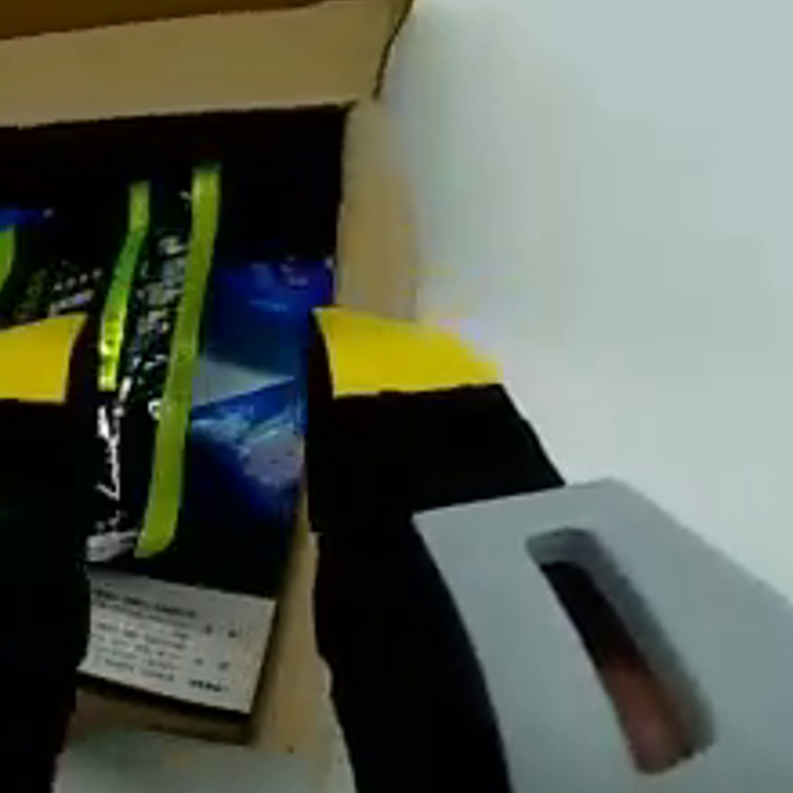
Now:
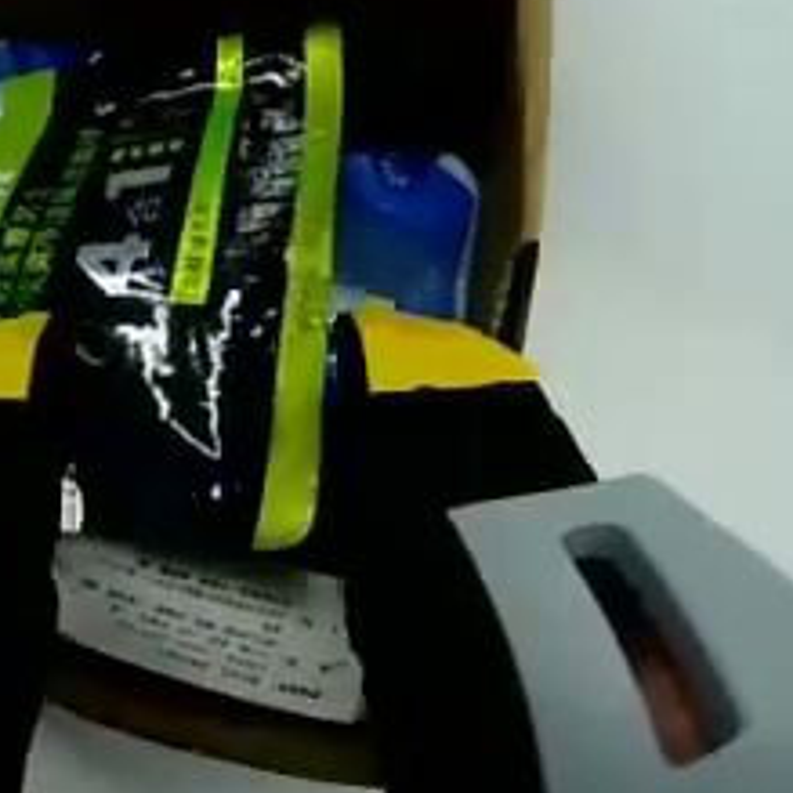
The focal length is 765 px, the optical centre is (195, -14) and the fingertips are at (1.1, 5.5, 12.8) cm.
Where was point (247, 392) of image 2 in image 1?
[138, 449]
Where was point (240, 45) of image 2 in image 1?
[147, 189]
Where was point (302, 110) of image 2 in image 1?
[189, 235]
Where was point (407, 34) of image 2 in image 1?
[273, 161]
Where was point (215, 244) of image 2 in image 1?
[121, 343]
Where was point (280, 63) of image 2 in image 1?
[177, 199]
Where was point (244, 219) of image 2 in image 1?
[143, 323]
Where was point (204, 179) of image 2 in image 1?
[115, 296]
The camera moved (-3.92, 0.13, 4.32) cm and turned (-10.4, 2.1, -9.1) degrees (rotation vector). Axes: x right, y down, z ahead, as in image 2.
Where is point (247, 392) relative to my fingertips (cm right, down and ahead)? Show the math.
Match in image 1: (138, 449)
Lens distortion: too large to triangulate
Depth by eye ≈ 11.3 cm
Right of the camera ≈ 0.9 cm
Down from the camera ≈ 6.7 cm
Offset = (right, down, depth) − fingertips = (0.9, 6.7, 11.3) − (1.1, 5.5, 12.8) = (-0.2, 1.2, -1.5) cm
Between the fingers? maybe
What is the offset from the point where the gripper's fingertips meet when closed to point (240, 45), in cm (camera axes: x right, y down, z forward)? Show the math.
Match in image 1: (147, 189)
Lens distortion: small
Corrected for the turn = (147, 189) rotated by (10.4, -2.1, 9.1) degrees = (101, 35)
Parallax in x = 101 − 240 = -139 px
Pixels from centre = 101 − 195 = -94 px
Depth = (focal length × move right − pixels from centre × move ahead) ÷ parallax = (765 × (-3.92) − (-94) × 4.32) ÷ (-139) = (-2998.8 − (-406.08)) ÷ (-139) = -2592.72 ÷ (-139) = 18.7 cm
Right of the camera = (x − centre x) × depth ÷ focal length = (240 − 195) × 18.7 ÷ 765 = 1.1 cm
Down from the camera = (y − centre y) × depth ÷ focal length = (45 − (-14)) × 18.7 ÷ 765 = 1.4 cm
Offset = (right, down, depth) − fingertips = (1.1, 1.4, 18.7) − (1.1, 5.5, 12.8) = (0.0, -4.1, 5.9) cm
Between the fingers? no
